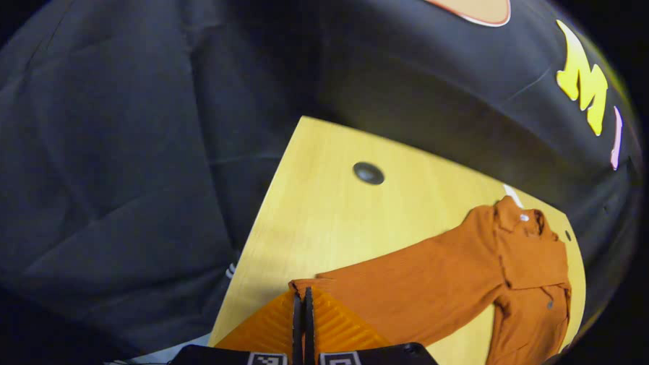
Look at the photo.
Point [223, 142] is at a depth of 19 in.
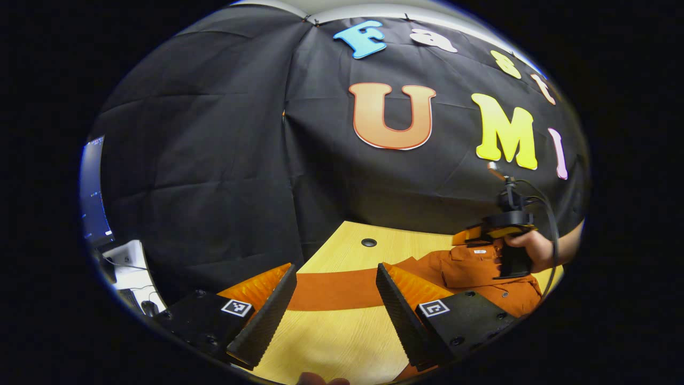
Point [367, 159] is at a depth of 24 in.
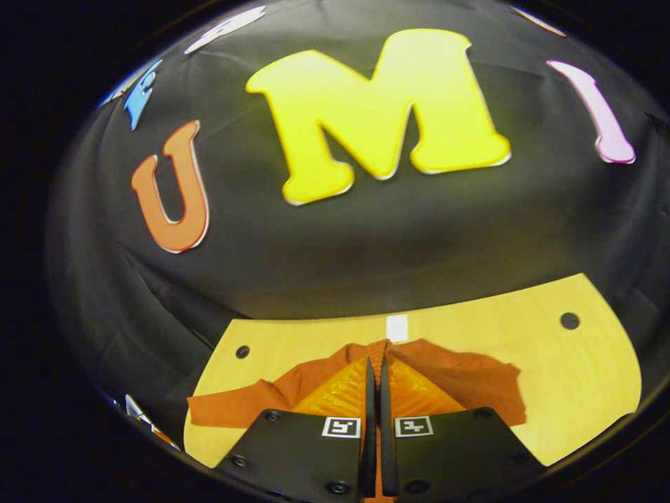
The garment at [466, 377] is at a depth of 12 in.
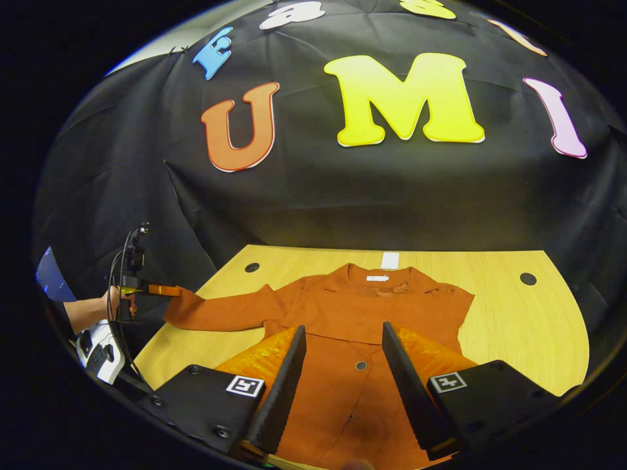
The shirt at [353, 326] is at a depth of 15 in.
